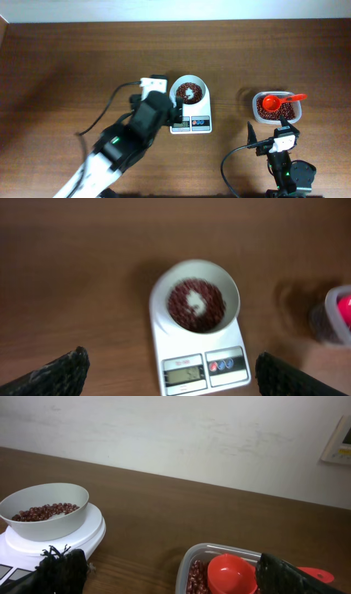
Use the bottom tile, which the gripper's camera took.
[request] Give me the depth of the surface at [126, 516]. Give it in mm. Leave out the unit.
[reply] 411
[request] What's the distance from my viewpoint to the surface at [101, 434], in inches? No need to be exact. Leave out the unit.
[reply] 24
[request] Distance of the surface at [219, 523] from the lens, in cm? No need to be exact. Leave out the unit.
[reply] 43
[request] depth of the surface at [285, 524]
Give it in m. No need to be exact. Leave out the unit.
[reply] 0.46
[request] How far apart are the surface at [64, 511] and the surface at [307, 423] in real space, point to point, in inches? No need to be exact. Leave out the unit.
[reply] 25
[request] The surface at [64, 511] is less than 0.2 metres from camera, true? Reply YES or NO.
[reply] NO
